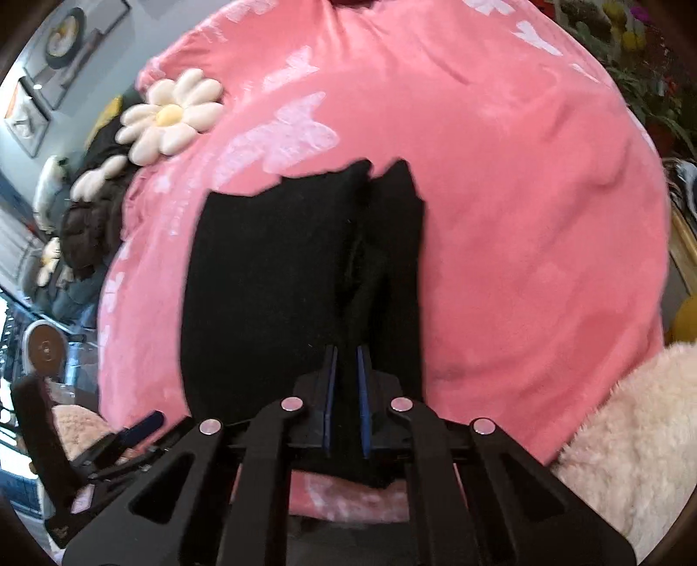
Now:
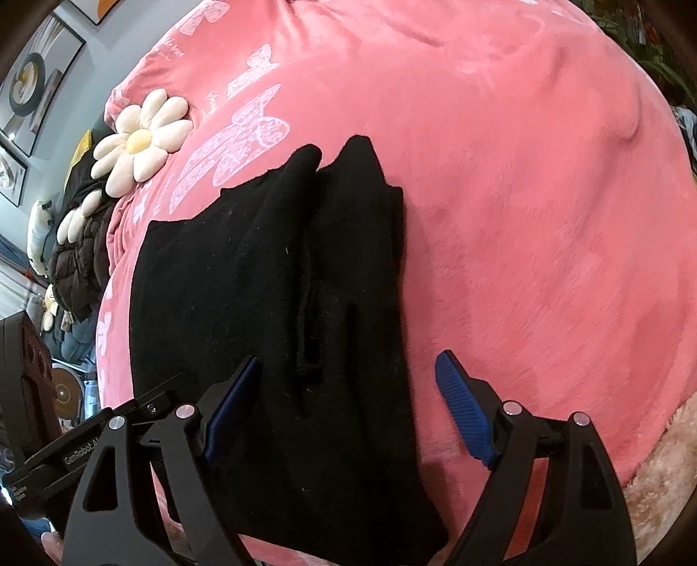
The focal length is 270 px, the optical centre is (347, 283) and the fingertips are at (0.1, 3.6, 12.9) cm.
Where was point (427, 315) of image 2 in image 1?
[432, 295]
